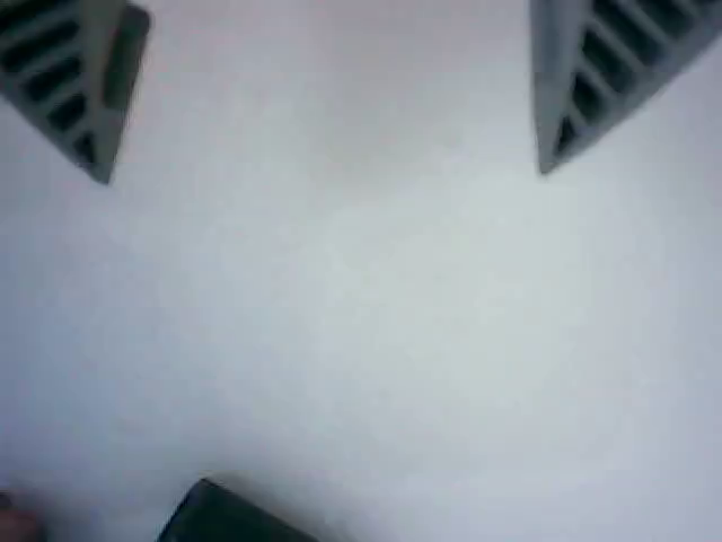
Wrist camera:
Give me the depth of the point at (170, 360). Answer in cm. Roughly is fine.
17 cm, roughly.

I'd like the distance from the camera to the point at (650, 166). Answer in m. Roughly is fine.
0.18 m.

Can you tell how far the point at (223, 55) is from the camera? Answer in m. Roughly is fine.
Estimated at 0.20 m.

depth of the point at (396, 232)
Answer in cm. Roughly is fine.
Looks like 18 cm.

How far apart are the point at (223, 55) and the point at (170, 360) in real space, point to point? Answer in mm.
115 mm

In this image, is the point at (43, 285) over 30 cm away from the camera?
no

